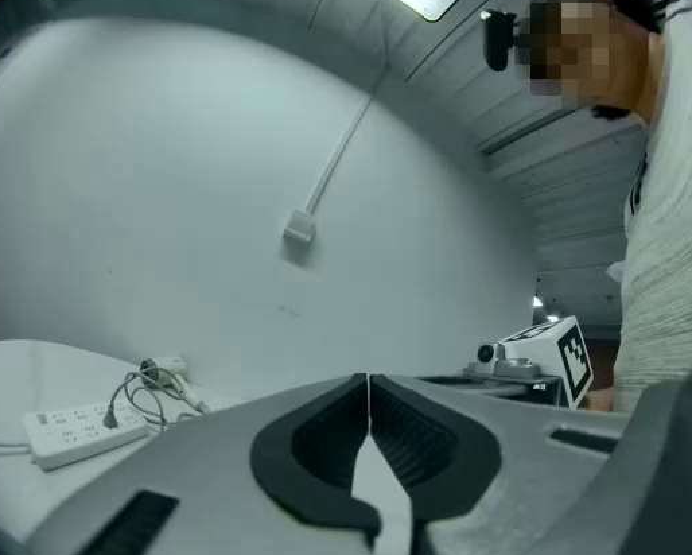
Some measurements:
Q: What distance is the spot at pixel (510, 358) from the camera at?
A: 14.5 cm
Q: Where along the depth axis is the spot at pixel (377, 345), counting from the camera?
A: 75.9 cm
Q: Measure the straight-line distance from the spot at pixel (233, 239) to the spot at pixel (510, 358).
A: 71.1 cm
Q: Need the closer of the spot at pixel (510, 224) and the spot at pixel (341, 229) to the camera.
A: The spot at pixel (341, 229)
